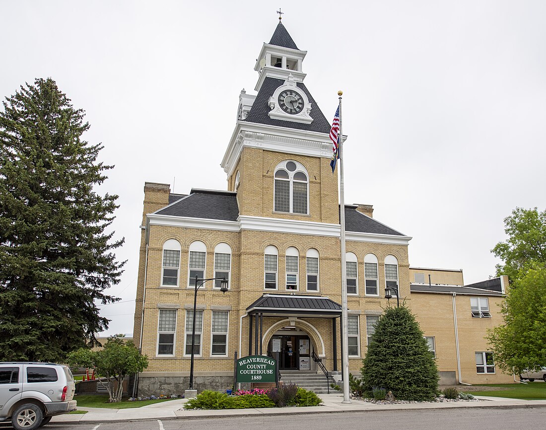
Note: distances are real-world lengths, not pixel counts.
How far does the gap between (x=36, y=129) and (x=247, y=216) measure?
1342cm

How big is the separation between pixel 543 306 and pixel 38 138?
29.4 meters

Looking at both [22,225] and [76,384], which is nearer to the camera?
[22,225]

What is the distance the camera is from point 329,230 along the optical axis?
1183 inches

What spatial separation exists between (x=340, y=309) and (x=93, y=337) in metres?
14.7

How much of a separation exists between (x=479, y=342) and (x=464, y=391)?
9.58m

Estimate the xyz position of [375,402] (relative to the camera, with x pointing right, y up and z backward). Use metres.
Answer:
(4.44, -8.13, -20.34)

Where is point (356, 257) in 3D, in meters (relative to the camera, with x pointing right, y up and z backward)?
(5.43, -2.76, -30.53)

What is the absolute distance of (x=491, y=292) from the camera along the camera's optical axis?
125ft

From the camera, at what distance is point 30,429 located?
46.3ft

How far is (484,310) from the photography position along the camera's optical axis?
122ft

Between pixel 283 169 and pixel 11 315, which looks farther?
pixel 283 169

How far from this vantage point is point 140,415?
17375 millimetres

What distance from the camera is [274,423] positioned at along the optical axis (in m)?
15.2

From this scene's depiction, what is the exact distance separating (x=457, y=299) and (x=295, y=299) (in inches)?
642

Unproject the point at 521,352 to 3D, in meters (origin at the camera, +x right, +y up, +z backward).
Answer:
(12.74, -7.02, -24.05)

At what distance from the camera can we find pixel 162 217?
90.3 ft

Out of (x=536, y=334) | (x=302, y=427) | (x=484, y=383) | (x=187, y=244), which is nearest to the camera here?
(x=302, y=427)

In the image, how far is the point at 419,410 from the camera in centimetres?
1873

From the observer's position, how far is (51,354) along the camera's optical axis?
23812mm

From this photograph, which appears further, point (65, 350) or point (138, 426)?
point (65, 350)

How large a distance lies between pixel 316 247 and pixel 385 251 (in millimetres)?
5024

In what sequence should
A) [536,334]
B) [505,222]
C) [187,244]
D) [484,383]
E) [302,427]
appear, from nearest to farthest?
[302,427] → [536,334] → [187,244] → [484,383] → [505,222]
